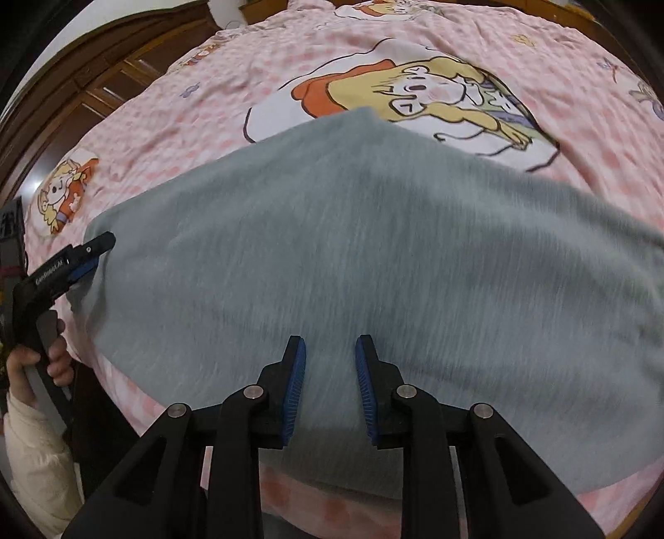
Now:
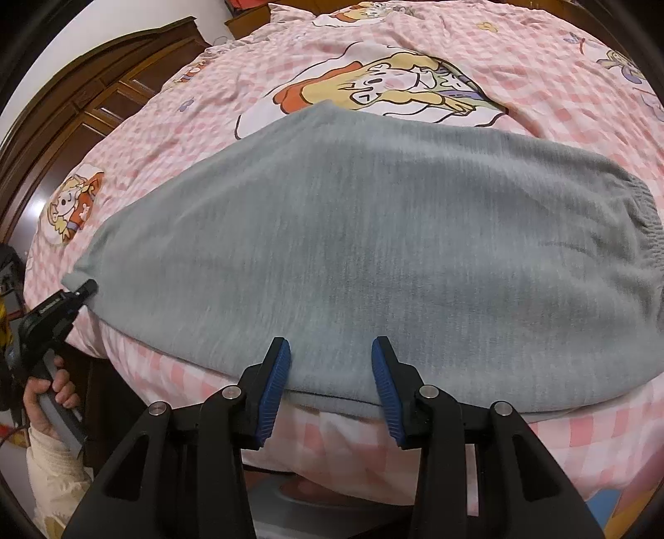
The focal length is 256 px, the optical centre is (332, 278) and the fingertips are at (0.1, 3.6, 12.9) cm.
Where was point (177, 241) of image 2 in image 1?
[172, 269]
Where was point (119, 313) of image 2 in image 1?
[105, 335]
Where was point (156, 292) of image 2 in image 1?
[148, 327]
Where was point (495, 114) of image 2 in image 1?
[552, 152]
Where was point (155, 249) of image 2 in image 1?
[145, 275]
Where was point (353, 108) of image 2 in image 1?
[394, 119]
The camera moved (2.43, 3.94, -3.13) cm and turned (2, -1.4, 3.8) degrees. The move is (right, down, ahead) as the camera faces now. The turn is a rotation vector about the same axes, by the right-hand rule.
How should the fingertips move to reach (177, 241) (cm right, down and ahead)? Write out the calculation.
In image 1: (172, 269)
Lens distortion: too large to triangulate
Estimated depth ~ 19.3 cm
Right of the camera ~ -13.6 cm
Down from the camera ~ -3.2 cm
Offset = (right, down, depth) - fingertips = (-13.6, -3.2, 19.3) - (0.1, 3.6, 12.9) = (-13.7, -6.8, 6.4) cm
Between the fingers? no
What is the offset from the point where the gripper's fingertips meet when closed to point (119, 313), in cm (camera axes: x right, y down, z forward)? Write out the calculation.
In image 1: (105, 335)
Lens distortion: too large to triangulate
Estimated depth ~ 21.0 cm
Right of the camera ~ -23.8 cm
Down from the camera ~ 3.9 cm
Offset = (right, down, depth) - fingertips = (-23.8, 3.9, 21.0) - (0.1, 3.6, 12.9) = (-23.9, 0.3, 8.1) cm
Between the fingers? no
